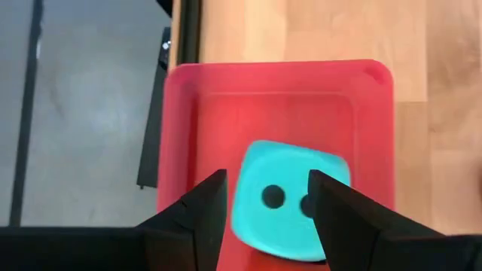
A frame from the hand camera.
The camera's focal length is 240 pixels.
Estimate the left/right move needed to align the gripper with the tray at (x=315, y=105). I need it in cm. A rough figure will do.
6 centimetres right
How far to go forward till I'm level with the tray in cm? A rough figure will do.
15 centimetres
